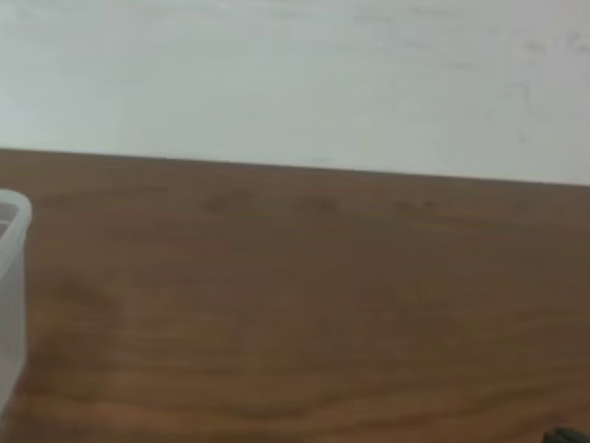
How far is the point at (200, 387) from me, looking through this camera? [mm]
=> approx. 349 millimeters
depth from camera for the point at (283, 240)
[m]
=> approx. 0.51 meters
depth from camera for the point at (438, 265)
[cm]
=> approx. 50 centimeters
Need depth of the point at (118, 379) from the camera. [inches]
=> approx. 14 inches
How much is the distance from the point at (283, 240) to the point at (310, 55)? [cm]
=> approx. 17 centimeters
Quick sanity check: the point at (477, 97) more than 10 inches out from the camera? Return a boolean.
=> true
